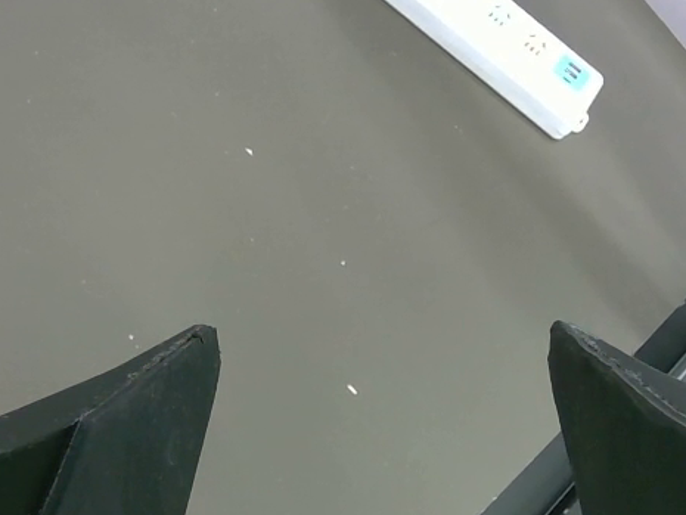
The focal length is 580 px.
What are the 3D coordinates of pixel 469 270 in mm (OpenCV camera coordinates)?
(100, 10, 447)

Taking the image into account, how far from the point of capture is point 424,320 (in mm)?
421

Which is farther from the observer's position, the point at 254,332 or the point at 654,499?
the point at 254,332

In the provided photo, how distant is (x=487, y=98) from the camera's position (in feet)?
1.701

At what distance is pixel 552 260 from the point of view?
18.66 inches

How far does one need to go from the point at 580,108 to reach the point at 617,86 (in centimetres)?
10.9

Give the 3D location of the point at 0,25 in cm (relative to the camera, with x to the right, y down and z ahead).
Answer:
(-23.8, -16.1, 41.3)

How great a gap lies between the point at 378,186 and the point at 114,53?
217 mm

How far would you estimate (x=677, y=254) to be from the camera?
0.519 m

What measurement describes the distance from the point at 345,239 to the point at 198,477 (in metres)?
0.188

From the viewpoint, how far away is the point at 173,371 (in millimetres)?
122

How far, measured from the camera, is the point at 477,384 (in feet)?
1.363

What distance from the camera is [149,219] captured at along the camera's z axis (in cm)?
39.2

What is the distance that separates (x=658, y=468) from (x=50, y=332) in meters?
0.347

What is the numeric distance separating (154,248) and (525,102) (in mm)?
345

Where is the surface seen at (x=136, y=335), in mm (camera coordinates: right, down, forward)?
(-127, 48, 363)

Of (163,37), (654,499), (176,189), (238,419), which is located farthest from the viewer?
(163,37)

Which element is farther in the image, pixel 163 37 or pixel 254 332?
pixel 163 37

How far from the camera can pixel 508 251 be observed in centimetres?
46.5

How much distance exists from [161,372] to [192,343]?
1.8 centimetres

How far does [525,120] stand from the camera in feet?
1.712

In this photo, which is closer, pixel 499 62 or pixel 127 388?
pixel 127 388

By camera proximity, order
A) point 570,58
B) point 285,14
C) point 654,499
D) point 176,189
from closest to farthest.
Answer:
1. point 654,499
2. point 176,189
3. point 285,14
4. point 570,58
